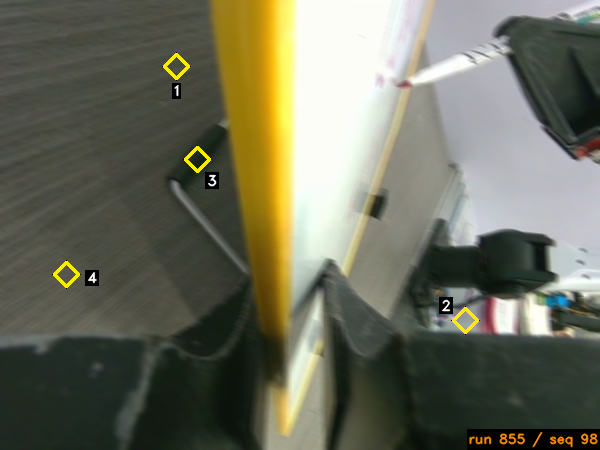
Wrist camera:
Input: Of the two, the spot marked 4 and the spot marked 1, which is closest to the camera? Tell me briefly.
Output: I'd say the spot marked 4.
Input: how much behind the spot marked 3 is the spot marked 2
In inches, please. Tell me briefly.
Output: The gap is 19.5 inches.
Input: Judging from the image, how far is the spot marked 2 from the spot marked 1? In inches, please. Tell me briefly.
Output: approx 27.3 inches
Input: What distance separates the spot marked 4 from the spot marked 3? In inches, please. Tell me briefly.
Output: It comes to 3.7 inches.
